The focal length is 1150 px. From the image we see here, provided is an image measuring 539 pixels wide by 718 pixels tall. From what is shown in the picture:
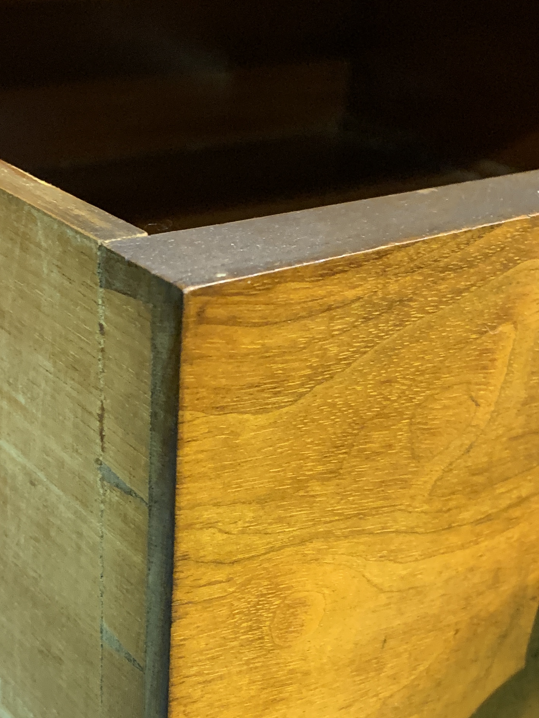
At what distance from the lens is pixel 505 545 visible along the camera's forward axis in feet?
1.06

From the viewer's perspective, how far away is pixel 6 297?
269mm

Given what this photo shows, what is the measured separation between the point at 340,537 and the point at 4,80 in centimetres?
40

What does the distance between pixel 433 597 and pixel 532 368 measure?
7 centimetres

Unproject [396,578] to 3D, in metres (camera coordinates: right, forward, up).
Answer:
(0.03, 0.29, -0.06)

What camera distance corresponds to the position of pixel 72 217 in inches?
9.6

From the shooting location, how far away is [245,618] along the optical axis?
0.83 ft

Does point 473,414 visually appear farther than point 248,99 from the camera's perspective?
No

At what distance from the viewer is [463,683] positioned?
335 mm

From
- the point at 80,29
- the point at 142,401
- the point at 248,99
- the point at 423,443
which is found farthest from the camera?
the point at 248,99

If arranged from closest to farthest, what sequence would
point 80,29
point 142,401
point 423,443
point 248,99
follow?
point 142,401 < point 423,443 < point 80,29 < point 248,99

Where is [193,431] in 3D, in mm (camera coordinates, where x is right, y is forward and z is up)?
(-15, 224, -14)

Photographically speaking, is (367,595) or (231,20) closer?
(367,595)

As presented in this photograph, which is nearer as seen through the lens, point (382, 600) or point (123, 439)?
point (123, 439)

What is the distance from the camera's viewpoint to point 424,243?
0.82 feet

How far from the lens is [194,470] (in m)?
0.23

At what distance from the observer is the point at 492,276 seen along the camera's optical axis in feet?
0.89

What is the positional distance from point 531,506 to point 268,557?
4.0 inches

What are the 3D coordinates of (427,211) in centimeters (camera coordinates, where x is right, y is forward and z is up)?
(4, 27, 3)

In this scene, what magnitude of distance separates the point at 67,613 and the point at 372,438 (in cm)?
9

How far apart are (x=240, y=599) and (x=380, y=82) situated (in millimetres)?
573

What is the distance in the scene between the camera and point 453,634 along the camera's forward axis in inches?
12.7

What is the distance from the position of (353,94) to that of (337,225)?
1.81ft
